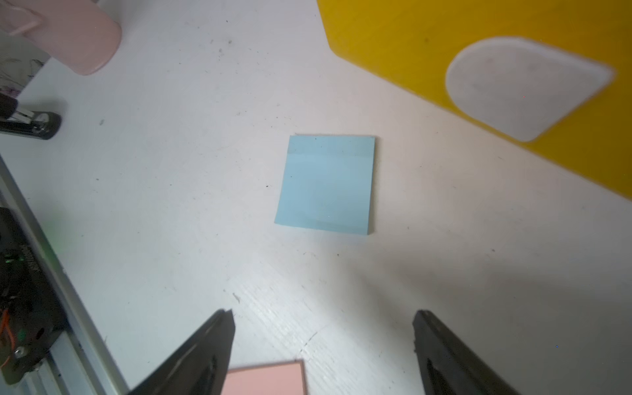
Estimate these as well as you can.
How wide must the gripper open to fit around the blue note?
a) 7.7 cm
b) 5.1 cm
a
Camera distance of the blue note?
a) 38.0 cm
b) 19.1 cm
b
